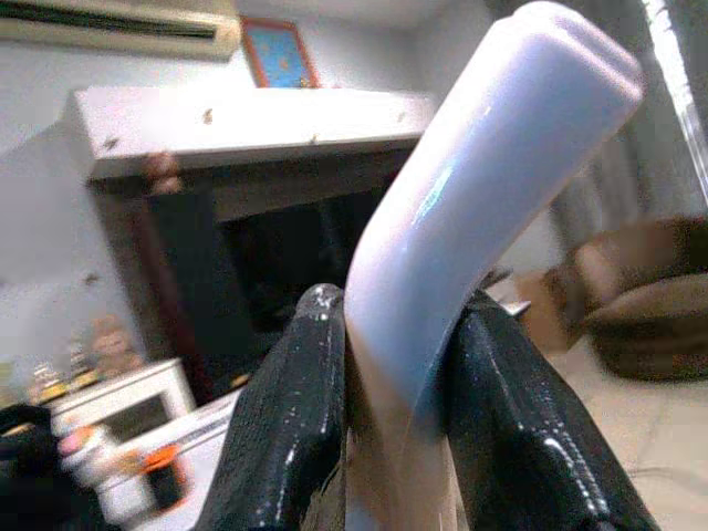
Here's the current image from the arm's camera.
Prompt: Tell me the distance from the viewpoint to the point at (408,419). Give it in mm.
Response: Roughly 76 mm.

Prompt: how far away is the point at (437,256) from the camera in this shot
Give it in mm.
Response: Roughly 71 mm.

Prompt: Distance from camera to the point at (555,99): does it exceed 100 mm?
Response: No.

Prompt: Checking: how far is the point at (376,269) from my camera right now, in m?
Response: Roughly 0.07 m.

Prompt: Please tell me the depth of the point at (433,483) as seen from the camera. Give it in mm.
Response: Roughly 81 mm.

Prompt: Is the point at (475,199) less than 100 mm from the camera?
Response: Yes.

